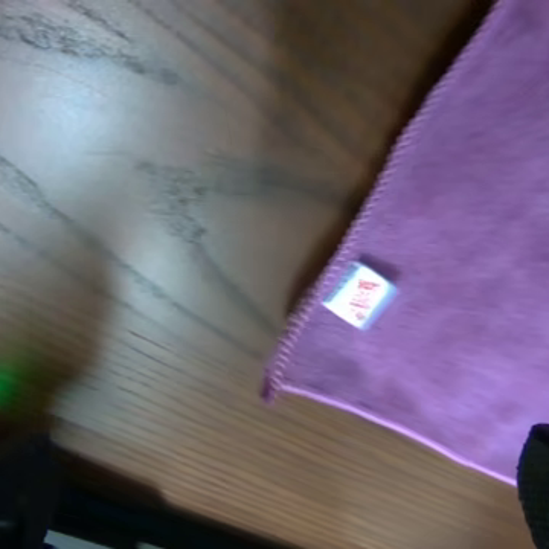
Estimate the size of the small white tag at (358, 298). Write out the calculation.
Real size ≈ 2.1 cm
Opposite edges: (343, 318), (377, 274)
Apparent size = √((377 - 343)² + (318 - 274)²) = 56 px
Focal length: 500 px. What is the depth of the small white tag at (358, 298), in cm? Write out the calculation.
Depth = focal length × real size / apparent size = 500 × 2.1 / 56 = 18.8 cm
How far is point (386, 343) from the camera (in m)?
0.201
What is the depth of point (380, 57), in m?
0.145
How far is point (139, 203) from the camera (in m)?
0.170
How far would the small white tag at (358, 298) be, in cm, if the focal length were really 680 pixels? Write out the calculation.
Depth = focal length × real size / apparent size = 680 × 2.1 / 56 = 25.5 cm
